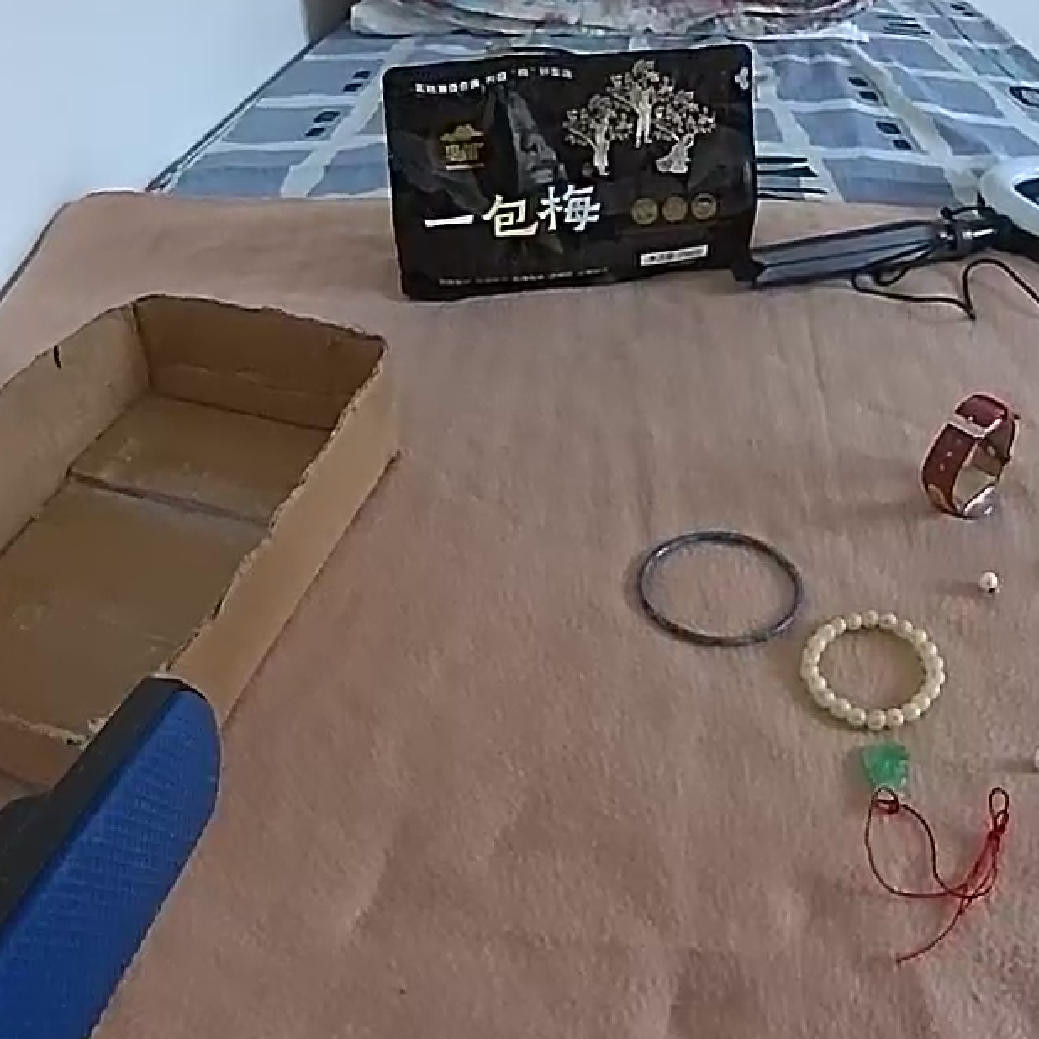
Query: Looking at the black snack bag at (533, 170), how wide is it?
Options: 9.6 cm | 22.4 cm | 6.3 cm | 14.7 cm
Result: 14.7 cm
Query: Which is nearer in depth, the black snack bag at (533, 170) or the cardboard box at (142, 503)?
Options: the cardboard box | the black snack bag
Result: the cardboard box
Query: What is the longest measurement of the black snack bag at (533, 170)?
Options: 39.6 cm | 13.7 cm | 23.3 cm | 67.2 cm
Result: 23.3 cm
